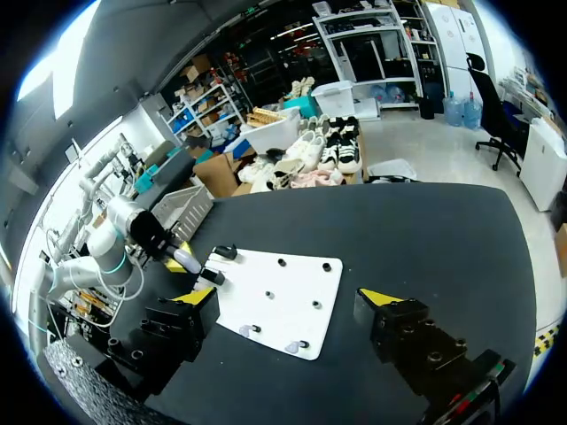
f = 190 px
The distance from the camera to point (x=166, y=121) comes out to 378.4 cm.
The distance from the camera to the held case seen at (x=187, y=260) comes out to 28.8 cm.
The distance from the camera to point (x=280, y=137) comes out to 116.0 cm.
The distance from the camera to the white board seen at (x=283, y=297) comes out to 27.5 cm.
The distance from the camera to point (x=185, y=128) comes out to 390.7 cm.
